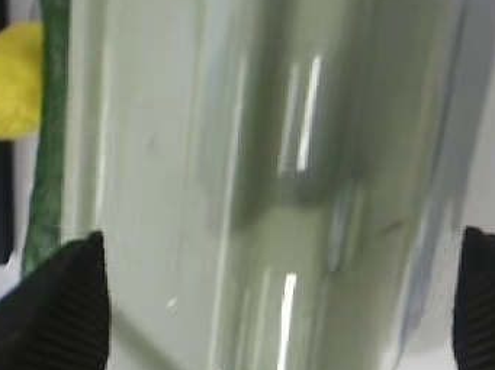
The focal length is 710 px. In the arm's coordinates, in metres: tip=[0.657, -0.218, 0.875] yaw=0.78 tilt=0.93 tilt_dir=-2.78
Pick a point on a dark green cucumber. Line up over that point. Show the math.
Dark green cucumber: pixel (51, 185)
Going straight down, the gripper lands at: (300, 272)
Offset right in the image ≈ -0.144 m
Offset up in the image ≈ -0.006 m (measured parallel to the ground, though from here the point appears above the landing spot)
Image right, in the arm's axes = (cos(yaw), sin(yaw)) = (cos(0.78), sin(0.78)) = (0.711, 0.703)
Image up, in the arm's axes = (-sin(yaw), cos(yaw)) = (-0.703, 0.711)
Move = offset right * image right + offset up * image up = -0.144 * (0.711, 0.703) + (-0.006) * (-0.703, 0.711) = (-0.098, -0.105) m
Goal = tip + move = (0.657, -0.218) + (-0.098, -0.105) = (0.559, -0.323) m
Distance to move = sqrt((-0.098)^2 + (-0.105)^2) = 0.144 m
Already lined up (within 0.02 m)? 0.144 >= 0.02, so no
